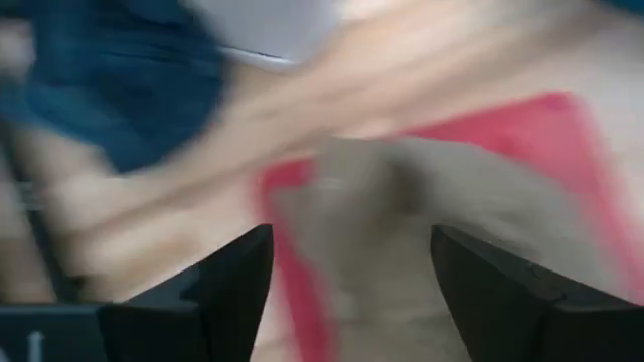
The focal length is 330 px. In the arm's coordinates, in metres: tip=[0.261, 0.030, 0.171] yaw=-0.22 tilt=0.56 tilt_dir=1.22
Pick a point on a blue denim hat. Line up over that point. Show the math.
Blue denim hat: pixel (122, 86)
Where the gripper would land: (328, 246)
Gap right in the image: about -0.180 m
Gap up in the image: about 0.143 m
Image right, in the arm's axes = (cos(yaw), sin(yaw)) = (cos(-0.22), sin(-0.22)) = (0.976, -0.218)
Image up, in the arm's axes = (-sin(yaw), cos(yaw)) = (0.218, 0.976)
Move = gap right * image right + gap up * image up = -0.180 * (0.976, -0.218) + 0.143 * (0.218, 0.976) = (-0.145, 0.179) m
Goal = tip + move = (0.261, 0.030) + (-0.145, 0.179) = (0.116, 0.209) m
Length of the move = sqrt((-0.145)^2 + 0.179^2) = 0.230 m
Lined up to begin with (within 0.02 m)? 0.230 >= 0.02, so no
